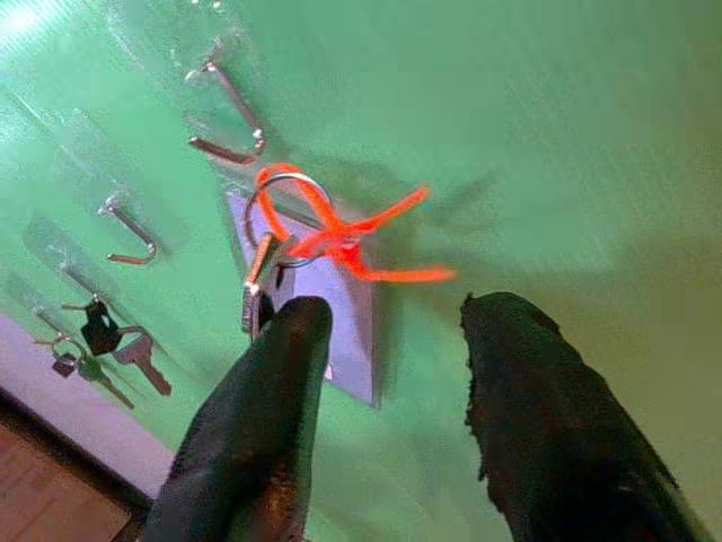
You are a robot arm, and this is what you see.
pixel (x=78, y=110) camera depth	15 cm
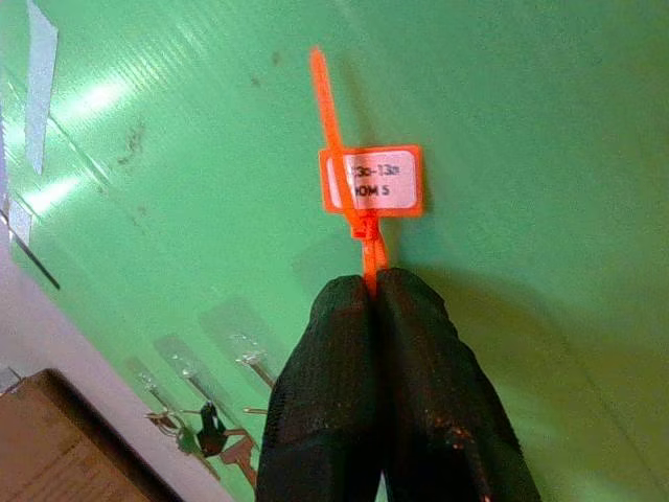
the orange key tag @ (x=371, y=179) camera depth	9 cm
